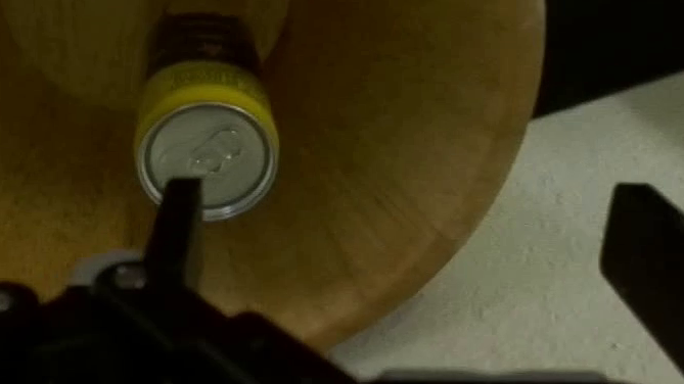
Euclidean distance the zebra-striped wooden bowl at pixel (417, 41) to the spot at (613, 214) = 18 cm.
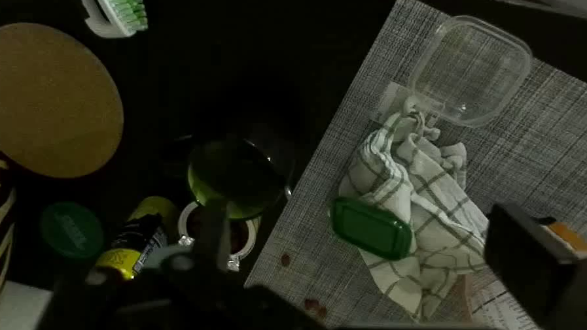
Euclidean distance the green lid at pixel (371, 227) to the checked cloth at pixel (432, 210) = 6 cm.
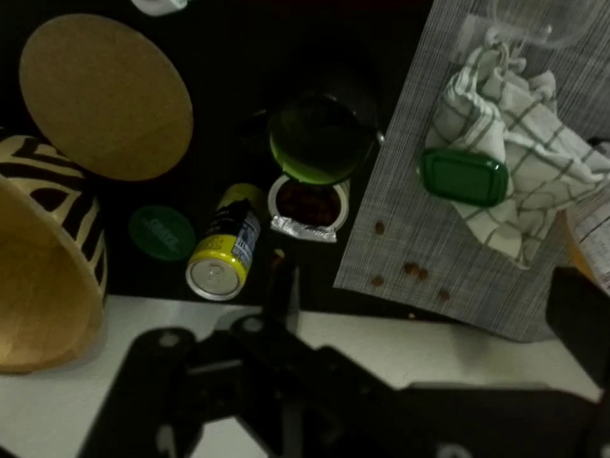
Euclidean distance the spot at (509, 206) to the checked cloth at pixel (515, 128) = 10 cm.
